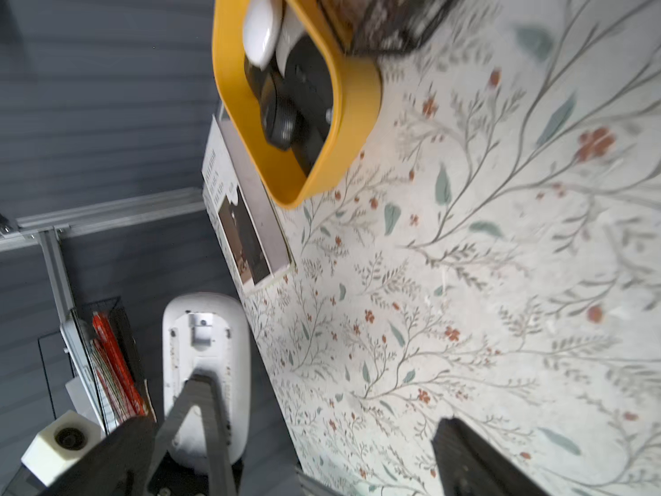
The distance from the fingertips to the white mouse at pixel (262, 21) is 13 inches.
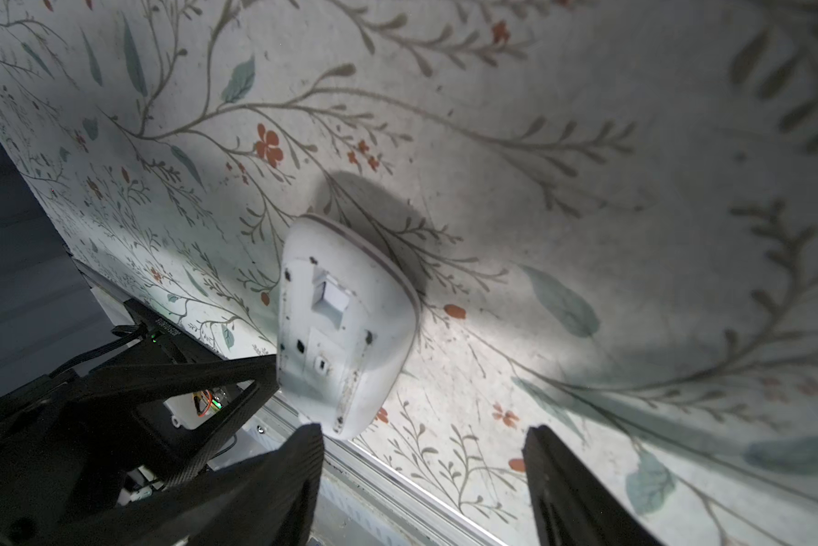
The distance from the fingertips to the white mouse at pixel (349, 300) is 2 inches.
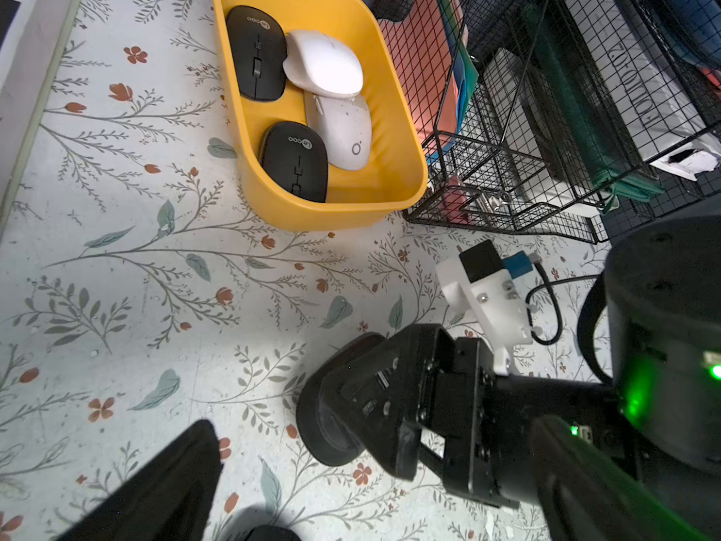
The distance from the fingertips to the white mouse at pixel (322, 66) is 11 inches.
